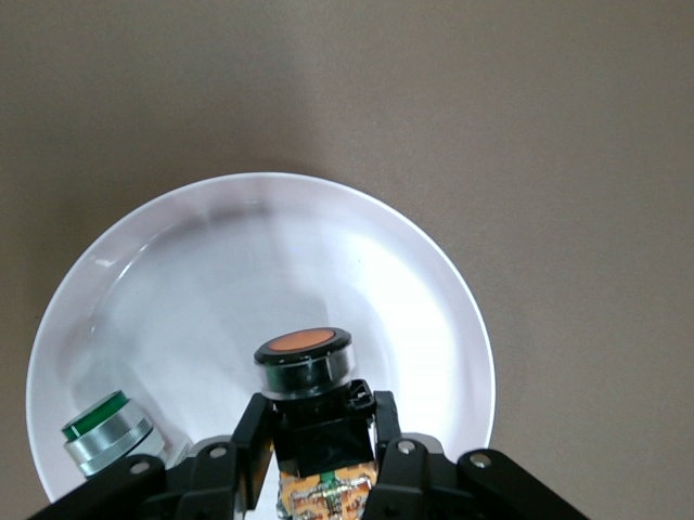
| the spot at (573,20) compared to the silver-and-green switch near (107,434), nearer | The silver-and-green switch near (107,434). |
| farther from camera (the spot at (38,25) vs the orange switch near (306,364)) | The spot at (38,25). |
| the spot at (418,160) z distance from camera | 183 millimeters. |
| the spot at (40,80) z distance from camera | 165 millimeters. |
